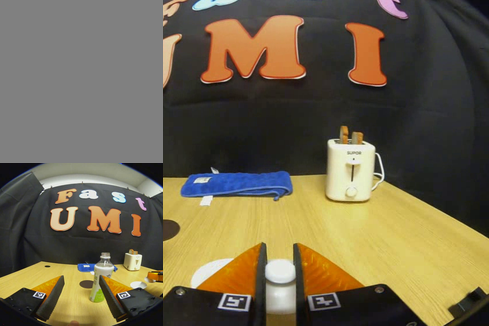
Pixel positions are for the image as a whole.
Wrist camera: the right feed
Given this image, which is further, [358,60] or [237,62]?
[358,60]

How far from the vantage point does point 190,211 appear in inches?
13.77

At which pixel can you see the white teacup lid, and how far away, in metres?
(281, 273), 0.104 metres

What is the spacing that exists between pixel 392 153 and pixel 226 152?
68.8 cm

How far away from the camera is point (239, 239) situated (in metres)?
0.285

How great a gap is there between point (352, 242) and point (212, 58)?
2.525 feet

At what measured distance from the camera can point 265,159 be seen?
0.680m

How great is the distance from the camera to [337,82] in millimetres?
651

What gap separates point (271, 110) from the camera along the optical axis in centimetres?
62.8

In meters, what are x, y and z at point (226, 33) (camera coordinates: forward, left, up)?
(0.471, 0.326, 0.569)

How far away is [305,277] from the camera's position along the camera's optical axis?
9.4 cm

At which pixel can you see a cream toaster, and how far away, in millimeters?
(351, 170), 485 millimeters

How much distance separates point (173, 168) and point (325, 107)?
0.672m

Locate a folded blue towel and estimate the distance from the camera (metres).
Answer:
[238,184], 0.506 metres

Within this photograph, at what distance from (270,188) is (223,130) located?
317 mm

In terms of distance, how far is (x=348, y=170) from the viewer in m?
0.485

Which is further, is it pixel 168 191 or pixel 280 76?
pixel 280 76

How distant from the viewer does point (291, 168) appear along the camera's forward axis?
0.719 metres

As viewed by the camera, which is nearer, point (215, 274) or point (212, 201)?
point (215, 274)

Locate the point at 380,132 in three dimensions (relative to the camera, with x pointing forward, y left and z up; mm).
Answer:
(754, -235, 143)
